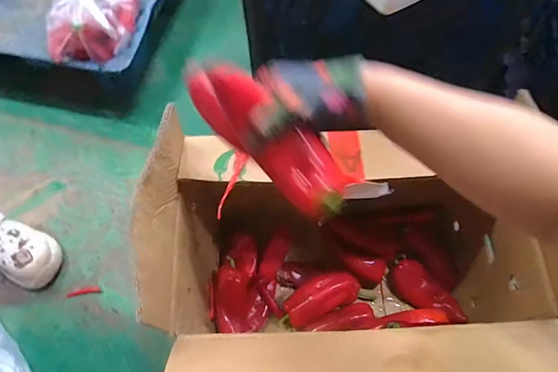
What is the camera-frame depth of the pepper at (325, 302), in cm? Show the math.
Opposite edges: (286, 315), (355, 278)
Real size across the line of sight ~ 15.9 cm
Size in the image = sqrt((355 - 286)**2 + (315 - 278)**2) = 78 px
Focal length ~ 380 px
Depth = focal length * real size / size in the image = 380 * 15.9 / 78 = 77.5 cm
